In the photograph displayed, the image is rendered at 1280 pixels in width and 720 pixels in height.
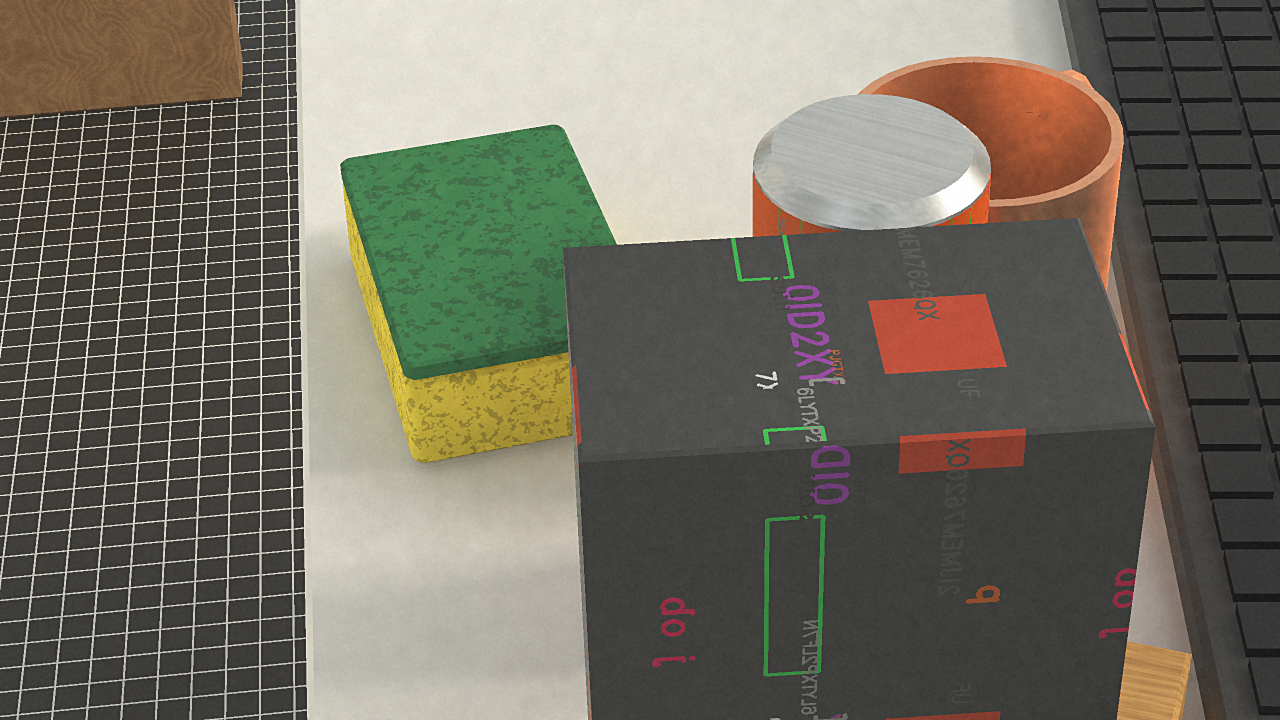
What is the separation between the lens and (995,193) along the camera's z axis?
0.690 metres

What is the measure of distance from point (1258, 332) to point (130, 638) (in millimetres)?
1066

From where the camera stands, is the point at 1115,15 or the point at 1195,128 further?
the point at 1115,15

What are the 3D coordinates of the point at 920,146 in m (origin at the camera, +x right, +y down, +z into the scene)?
(0.062, -0.048, 0.552)

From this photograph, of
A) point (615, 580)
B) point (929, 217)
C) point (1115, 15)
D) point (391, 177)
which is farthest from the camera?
point (1115, 15)

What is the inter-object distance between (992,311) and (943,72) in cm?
22.5

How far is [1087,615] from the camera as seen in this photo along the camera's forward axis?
1.489 feet

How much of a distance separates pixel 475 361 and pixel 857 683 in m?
0.224

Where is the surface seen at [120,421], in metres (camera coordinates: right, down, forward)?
(-0.374, 0.044, 1.786)

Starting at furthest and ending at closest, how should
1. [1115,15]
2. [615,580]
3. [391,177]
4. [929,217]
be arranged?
[1115,15], [391,177], [929,217], [615,580]

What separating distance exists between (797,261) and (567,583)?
0.194m

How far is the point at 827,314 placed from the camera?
0.454 metres

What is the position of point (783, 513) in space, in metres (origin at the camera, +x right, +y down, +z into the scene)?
(0.025, 0.027, 0.434)

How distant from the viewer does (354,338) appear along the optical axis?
0.724 metres

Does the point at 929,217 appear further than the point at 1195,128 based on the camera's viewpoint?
No

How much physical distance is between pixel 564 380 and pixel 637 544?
238 mm

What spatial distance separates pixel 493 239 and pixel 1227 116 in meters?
0.241

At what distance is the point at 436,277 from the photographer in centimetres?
68.6

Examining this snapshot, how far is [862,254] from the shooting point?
0.468m

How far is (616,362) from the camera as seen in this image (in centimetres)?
44.4

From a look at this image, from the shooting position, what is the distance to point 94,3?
2.056 meters

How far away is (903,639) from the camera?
1.491 feet
